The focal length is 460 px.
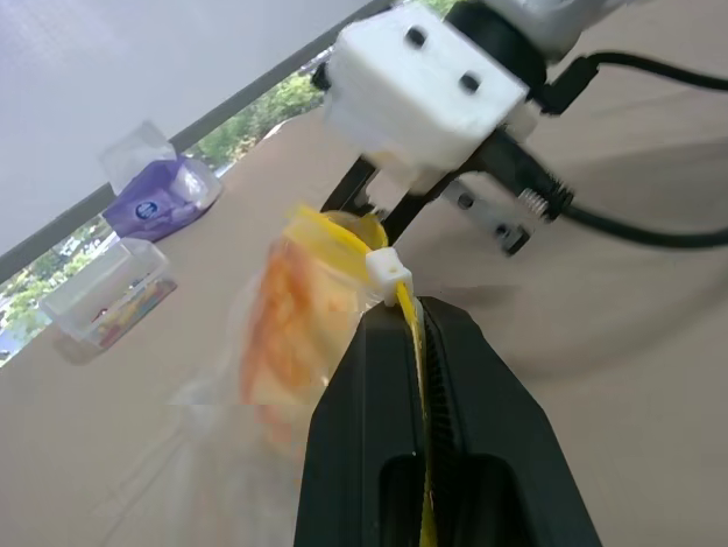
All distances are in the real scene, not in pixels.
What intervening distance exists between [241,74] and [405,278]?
837mm

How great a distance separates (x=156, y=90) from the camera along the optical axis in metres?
0.721

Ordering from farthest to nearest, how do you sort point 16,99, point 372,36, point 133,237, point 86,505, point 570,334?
point 16,99 → point 133,237 → point 86,505 → point 570,334 → point 372,36

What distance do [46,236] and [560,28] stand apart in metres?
0.706

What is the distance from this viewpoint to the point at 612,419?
0.136m

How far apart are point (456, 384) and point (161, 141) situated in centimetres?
49.5

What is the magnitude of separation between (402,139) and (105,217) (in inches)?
16.91

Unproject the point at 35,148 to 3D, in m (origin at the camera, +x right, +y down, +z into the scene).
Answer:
(-0.446, -0.170, 0.622)

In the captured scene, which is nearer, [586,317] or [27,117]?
[586,317]

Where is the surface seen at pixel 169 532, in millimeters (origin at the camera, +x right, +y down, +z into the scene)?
(-76, 101, 178)

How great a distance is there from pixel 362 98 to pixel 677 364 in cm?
12.4

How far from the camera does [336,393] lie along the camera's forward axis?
70 millimetres

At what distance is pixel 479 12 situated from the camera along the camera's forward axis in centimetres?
15.1

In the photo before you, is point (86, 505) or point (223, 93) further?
point (223, 93)

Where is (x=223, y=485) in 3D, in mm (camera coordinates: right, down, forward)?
(-56, 85, 182)

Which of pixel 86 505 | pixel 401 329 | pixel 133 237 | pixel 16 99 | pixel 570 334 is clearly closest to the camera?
pixel 401 329

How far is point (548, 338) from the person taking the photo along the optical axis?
0.168 metres

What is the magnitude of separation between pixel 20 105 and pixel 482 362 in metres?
0.752

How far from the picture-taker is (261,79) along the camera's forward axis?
837 mm

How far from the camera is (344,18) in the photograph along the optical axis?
0.929 m

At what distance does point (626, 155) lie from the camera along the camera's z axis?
0.228m

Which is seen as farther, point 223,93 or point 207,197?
point 223,93

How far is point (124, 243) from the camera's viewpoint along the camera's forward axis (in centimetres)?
43.7
